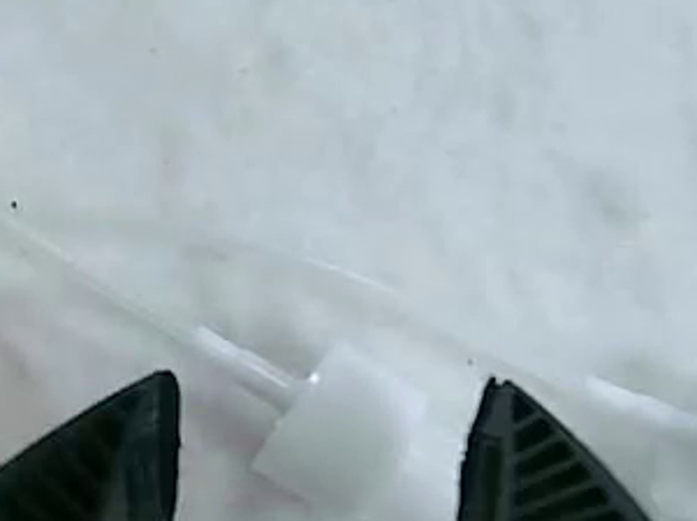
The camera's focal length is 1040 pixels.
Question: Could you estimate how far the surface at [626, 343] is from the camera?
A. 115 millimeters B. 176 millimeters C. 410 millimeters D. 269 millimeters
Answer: B

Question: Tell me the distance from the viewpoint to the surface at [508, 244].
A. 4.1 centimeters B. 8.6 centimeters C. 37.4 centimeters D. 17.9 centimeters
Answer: D

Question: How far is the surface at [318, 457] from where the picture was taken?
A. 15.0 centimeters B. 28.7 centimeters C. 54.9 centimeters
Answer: A

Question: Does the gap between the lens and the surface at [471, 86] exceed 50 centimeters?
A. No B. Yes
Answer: A

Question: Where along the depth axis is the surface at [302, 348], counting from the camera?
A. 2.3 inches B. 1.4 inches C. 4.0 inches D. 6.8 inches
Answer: D

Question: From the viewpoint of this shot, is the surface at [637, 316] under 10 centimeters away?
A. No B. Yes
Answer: A

